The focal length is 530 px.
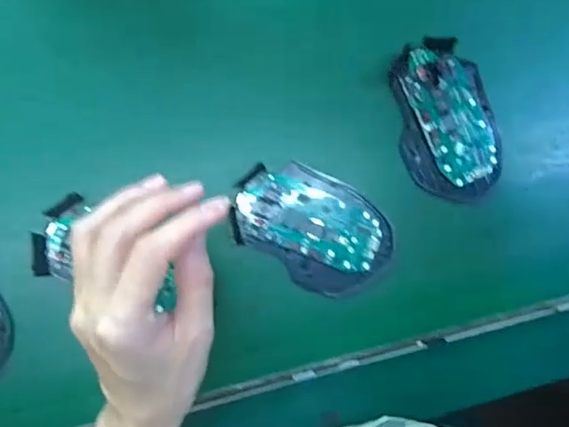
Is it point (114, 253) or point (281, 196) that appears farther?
point (281, 196)

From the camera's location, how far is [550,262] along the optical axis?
0.468 meters

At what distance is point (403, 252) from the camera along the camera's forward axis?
0.546 m

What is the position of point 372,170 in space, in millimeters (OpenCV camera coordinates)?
(94, -46, 566)

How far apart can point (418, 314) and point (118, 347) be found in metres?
0.362

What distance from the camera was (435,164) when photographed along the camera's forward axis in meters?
0.379

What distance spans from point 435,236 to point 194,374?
332mm

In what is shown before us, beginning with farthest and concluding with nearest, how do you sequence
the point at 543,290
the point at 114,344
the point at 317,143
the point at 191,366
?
the point at 317,143
the point at 543,290
the point at 191,366
the point at 114,344

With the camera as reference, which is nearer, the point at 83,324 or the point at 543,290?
the point at 83,324

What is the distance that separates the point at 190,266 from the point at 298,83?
34.3cm

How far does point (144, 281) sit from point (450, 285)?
0.369 metres

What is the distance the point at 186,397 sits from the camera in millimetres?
274

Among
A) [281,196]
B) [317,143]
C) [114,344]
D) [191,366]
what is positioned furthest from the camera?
[317,143]

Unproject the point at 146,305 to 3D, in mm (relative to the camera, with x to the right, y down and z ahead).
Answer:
(-62, 42, 244)

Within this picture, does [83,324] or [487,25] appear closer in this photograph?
[83,324]

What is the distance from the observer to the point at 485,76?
502 mm

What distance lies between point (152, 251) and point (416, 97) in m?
0.223

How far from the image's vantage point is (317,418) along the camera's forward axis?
428mm

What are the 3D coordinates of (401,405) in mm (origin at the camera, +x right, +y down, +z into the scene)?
(96, 157, 426)

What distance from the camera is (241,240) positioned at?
36.2cm

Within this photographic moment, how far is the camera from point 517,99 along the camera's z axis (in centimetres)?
48.9

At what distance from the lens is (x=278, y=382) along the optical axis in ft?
1.198

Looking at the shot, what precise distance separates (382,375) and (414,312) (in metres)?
0.120
